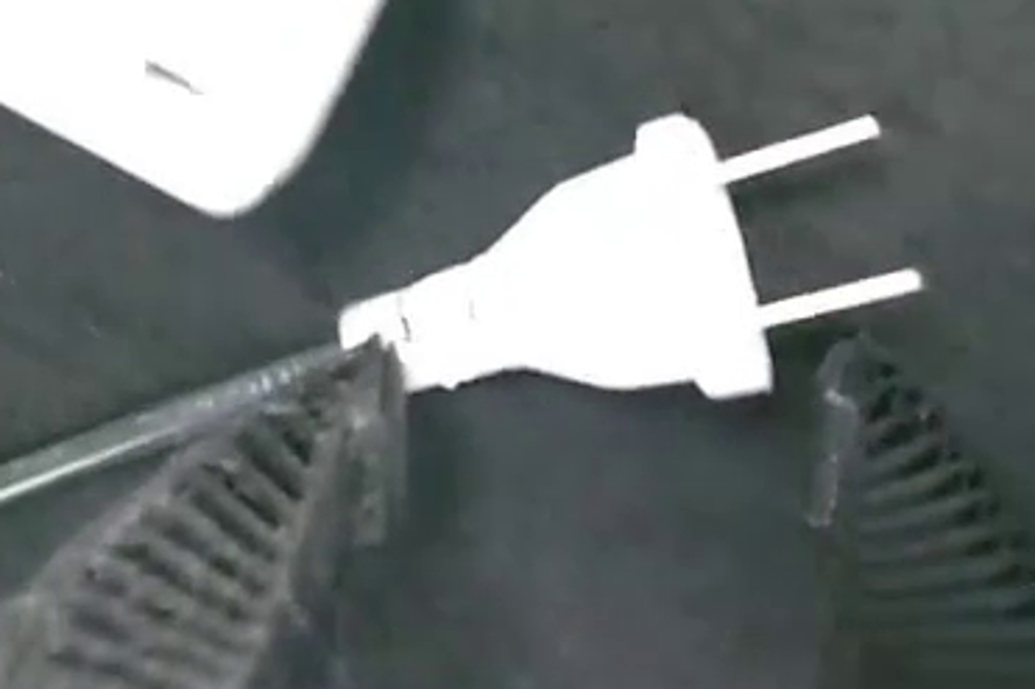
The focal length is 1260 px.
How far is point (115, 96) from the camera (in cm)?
10.9
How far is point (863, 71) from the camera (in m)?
0.109
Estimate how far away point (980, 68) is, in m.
0.108
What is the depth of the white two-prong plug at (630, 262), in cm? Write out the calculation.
Actual span ≈ 2.2 cm
Endpoints: (630, 152), (630, 389)
Span in pixels = 389 − 152 = 237 px
Distance from the camera = focal length × actual span ÷ span in pixels = 1260 × 2.2 ÷ 237 = 11.7 cm
